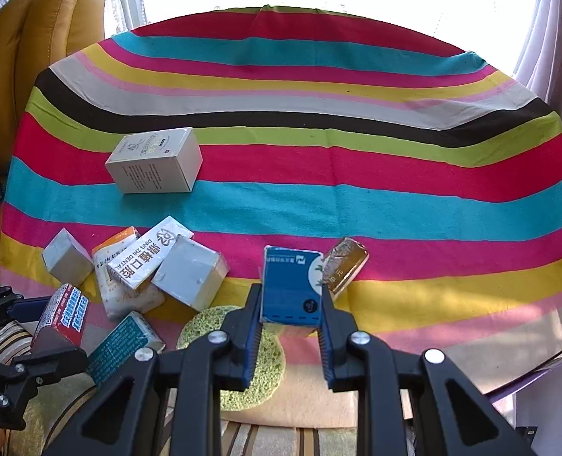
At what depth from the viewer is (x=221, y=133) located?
0.31 meters

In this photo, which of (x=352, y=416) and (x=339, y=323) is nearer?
(x=339, y=323)

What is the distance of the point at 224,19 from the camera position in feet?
1.21

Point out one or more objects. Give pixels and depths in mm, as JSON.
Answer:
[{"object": "teal box", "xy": [124, 344], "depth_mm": 139}, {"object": "gold foil packet", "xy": [345, 267], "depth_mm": 179}, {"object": "green sponge", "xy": [270, 371], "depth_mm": 147}, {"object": "blue box", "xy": [291, 287], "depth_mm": 95}]

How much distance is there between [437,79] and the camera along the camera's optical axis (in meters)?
0.37

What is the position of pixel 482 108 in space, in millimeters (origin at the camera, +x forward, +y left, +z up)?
(277, -338, 202)

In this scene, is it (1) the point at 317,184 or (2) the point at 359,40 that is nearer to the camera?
(1) the point at 317,184

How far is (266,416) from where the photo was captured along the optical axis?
0.14 meters

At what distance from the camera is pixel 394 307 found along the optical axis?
0.602ft

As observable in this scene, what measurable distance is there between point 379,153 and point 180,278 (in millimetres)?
271

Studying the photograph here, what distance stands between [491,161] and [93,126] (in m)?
0.65

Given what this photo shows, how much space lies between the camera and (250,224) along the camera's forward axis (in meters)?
0.23

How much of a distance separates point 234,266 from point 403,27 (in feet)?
1.87

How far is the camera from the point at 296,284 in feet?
0.31

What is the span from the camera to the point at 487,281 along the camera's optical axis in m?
0.19

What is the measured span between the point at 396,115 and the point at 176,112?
1.203 ft

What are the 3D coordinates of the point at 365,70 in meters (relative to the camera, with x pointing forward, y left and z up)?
(0.409, -0.168, 0.320)

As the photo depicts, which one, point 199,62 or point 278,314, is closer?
point 278,314
